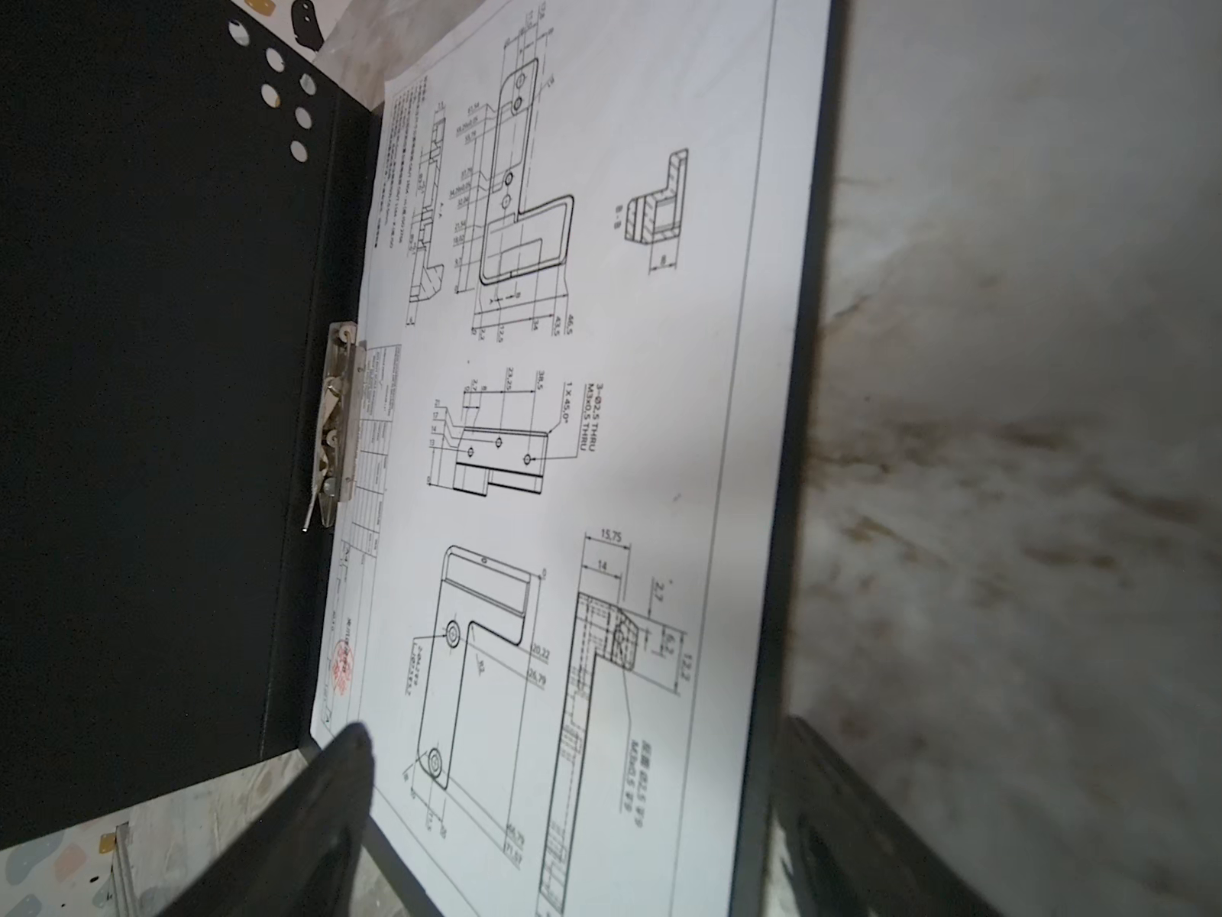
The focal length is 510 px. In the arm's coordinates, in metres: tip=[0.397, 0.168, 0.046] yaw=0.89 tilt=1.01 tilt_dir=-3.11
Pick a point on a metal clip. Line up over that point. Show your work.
Metal clip: at (334, 466)
Spot straight below the gripper: (662, 717)
Gap right in the picture ≈ -0.182 m
Gap up in the picture ≈ 0.078 m
Picture right, in the arm's axes = (cos(yaw), sin(yaw)) = (cos(0.89), sin(0.89)) = (0.629, 0.777)
Picture up, in the arm's axes = (-sin(yaw), cos(yaw)) = (-0.777, 0.629)
Move = gap right × picture right + gap up × picture up = -0.182 × (0.629, 0.777) + 0.078 × (-0.777, 0.629) = (-0.175, -0.092) m
Target = tip + move = (0.397, 0.168) + (-0.175, -0.092) = (0.222, 0.076) m
Length of the move = √((-0.175)² + (-0.092)²) = 0.198 m
Already lined up (within 0.02 m)? 0.198 ≥ 0.02, so no
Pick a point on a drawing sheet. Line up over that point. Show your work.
Drawing sheet: at (598, 150)
Spot straight below the gripper: (662, 717)
Gap right in the picture ≈ -0.012 m
Gap up in the picture ≈ 0.142 m
Picture right, in the arm's axes = (cos(yaw), sin(yaw)) = (cos(0.89), sin(0.89)) = (0.629, 0.777)
Picture up, in the arm's axes = (-sin(yaw), cos(yaw)) = (-0.777, 0.629)
Move = gap right × picture right + gap up × picture up = -0.012 × (0.629, 0.777) + 0.142 × (-0.777, 0.629) = (-0.118, 0.080) m
Target = tip + move = (0.397, 0.168) + (-0.118, 0.080) = (0.279, 0.248) m
Length of the move = √((-0.118)² + 0.080²) = 0.143 m
Already lined up (within 0.02 m)? 0.143 ≥ 0.02, so no
